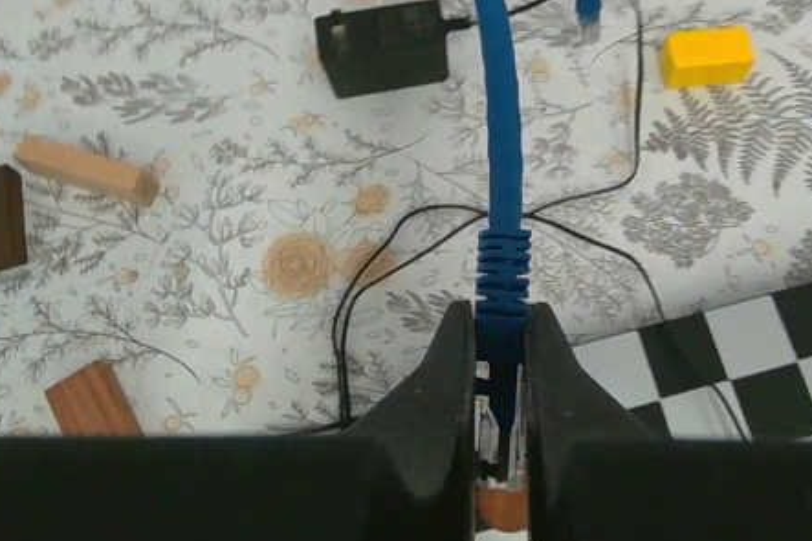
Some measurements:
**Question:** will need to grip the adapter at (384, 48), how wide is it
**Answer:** 1.9 inches

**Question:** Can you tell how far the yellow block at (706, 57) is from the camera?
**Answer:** 18.5 inches

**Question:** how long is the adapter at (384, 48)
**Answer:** 2.8 inches

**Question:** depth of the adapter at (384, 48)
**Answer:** 17.6 inches

